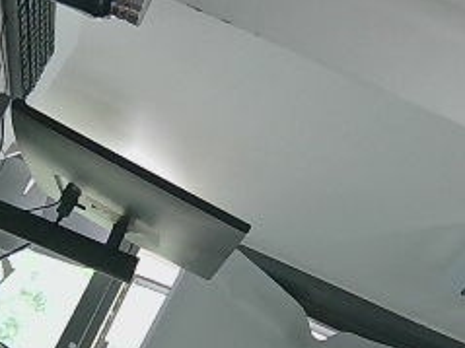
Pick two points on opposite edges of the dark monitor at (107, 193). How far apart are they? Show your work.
Physical span ≈ 31.7 cm
Edges: (15, 143), (225, 257)
Apparent span = √((225 − 15)² + (257 − 143)²) = 239 px
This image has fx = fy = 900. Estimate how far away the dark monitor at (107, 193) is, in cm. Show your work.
Depth = focal length × physical span ÷ apparent span = 900 × 31.7 ÷ 239 = 119.4 cm
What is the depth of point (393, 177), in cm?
261.4
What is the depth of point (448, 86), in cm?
240.8
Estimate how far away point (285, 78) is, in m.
2.475
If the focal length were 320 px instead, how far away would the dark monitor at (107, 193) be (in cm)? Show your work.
Depth = focal length × physical span ÷ apparent span = 320 × 31.7 ÷ 239 = 42.4 cm
